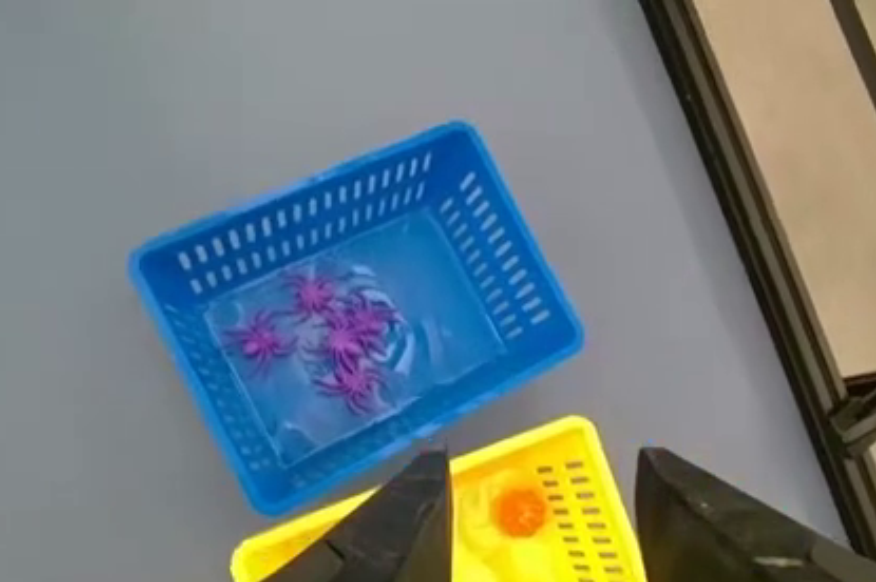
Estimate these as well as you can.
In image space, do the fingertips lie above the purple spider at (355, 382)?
no
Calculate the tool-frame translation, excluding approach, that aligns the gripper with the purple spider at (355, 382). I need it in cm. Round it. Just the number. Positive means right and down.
(-7, 6)
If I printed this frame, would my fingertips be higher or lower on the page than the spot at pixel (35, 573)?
higher
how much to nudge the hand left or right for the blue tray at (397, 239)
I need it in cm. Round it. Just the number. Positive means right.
-5
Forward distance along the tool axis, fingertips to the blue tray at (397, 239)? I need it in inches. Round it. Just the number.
10
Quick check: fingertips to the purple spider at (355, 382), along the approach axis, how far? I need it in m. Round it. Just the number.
0.20
